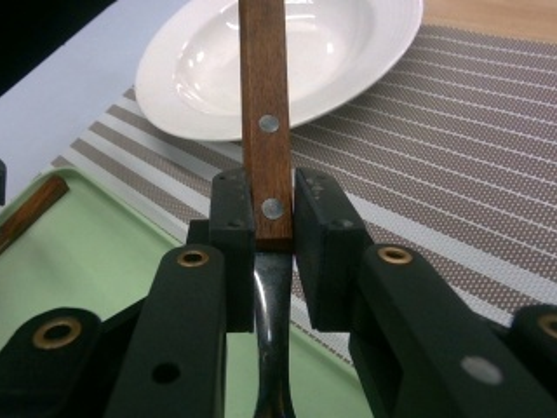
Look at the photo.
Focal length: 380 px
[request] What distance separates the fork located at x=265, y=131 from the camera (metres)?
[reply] Approx. 0.104 meters
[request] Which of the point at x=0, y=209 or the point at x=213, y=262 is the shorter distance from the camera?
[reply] The point at x=213, y=262
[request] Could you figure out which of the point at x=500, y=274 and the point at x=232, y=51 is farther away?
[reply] The point at x=232, y=51
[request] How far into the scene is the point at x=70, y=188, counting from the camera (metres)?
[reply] Approx. 0.286 meters
